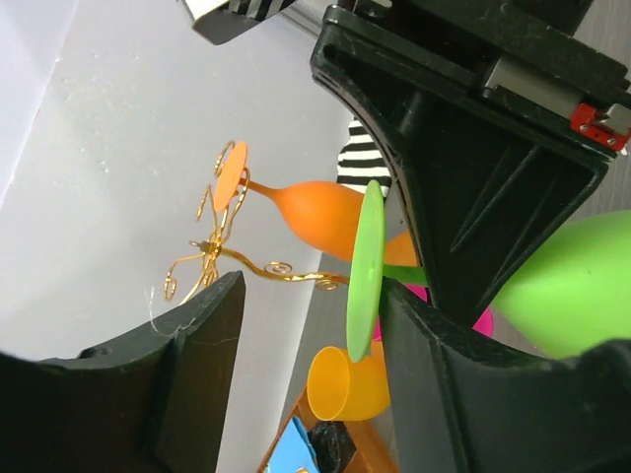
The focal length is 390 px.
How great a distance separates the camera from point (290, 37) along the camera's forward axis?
2.779 feet

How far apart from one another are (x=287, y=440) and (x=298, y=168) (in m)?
0.54

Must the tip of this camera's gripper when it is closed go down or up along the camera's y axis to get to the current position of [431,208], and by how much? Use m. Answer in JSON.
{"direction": "up", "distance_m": 0.027}

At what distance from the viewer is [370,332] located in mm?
131

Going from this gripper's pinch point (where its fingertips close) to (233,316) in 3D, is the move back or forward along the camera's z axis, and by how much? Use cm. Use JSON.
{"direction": "back", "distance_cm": 2.3}

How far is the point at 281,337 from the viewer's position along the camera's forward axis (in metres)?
0.85

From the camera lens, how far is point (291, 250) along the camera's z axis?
85.6cm

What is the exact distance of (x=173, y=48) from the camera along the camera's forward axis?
0.73 m

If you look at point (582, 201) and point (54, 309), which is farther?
point (54, 309)

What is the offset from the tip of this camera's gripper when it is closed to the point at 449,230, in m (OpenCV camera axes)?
(0.049, -0.020, -0.014)

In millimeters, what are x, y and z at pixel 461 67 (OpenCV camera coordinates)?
(45, -52, 117)

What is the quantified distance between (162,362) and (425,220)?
0.10 m

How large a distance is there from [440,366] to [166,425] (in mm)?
53

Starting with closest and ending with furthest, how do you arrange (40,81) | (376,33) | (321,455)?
1. (376,33)
2. (321,455)
3. (40,81)

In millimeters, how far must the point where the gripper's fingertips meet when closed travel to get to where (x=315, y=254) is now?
737

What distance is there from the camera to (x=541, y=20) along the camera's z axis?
11.1cm

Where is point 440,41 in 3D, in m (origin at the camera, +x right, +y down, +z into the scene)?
(0.037, -0.058, 0.113)

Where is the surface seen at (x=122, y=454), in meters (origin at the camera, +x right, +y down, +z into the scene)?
(-0.031, 0.035, 0.062)

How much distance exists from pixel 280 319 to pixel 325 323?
0.12m

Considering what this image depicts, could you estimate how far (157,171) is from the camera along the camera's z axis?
0.72m

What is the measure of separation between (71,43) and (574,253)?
2.597 ft

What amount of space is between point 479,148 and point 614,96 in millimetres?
37

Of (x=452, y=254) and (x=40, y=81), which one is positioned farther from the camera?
(x=40, y=81)

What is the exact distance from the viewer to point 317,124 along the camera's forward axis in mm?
885

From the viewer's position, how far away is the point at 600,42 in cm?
45.5

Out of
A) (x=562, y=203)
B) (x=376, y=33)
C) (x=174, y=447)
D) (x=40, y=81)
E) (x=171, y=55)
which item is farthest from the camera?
(x=171, y=55)

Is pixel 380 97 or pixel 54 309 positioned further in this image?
pixel 54 309
